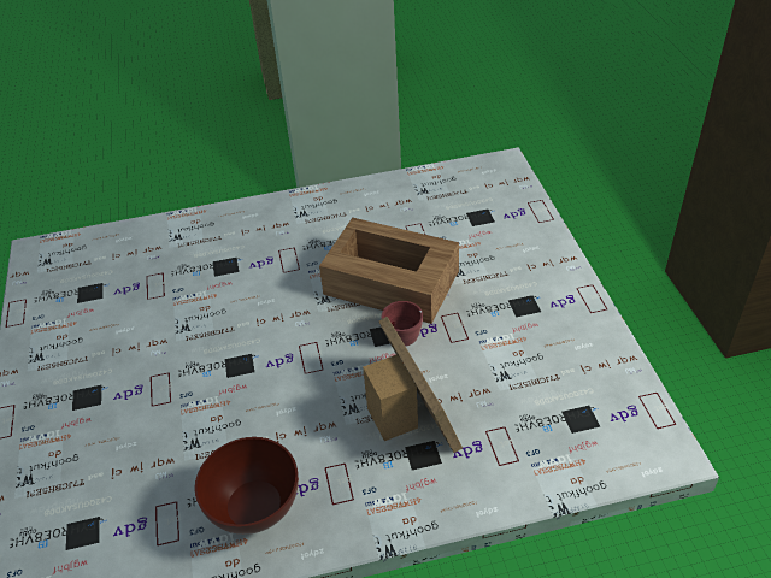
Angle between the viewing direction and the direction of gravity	45°
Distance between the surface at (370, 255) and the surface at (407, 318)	123 millimetres
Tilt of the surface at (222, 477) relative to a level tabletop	58°
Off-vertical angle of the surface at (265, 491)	90°
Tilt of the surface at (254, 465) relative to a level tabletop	55°
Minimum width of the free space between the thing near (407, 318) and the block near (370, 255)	5 millimetres
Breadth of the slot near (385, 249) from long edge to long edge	46 millimetres
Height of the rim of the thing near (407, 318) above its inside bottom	30 millimetres
